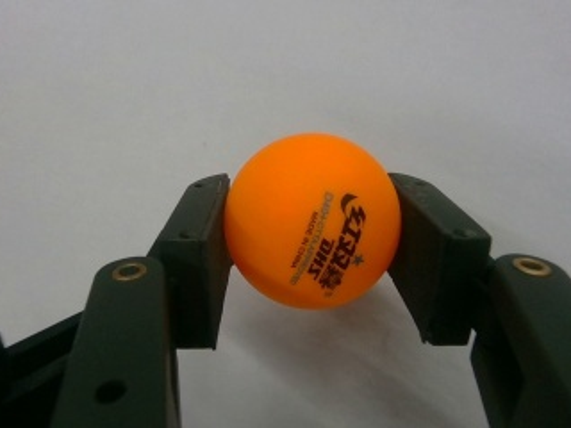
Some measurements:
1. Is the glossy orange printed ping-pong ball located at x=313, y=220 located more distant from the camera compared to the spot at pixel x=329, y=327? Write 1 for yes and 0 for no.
0
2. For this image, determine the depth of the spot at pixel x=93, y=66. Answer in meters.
0.195 meters
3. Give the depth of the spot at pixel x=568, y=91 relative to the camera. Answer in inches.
6.0 inches
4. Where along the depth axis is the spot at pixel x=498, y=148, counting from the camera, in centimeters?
14.3 centimeters
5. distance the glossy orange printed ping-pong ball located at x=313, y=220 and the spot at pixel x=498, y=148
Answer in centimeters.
10.4 centimeters
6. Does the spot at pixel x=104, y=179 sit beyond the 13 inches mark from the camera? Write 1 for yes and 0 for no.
0
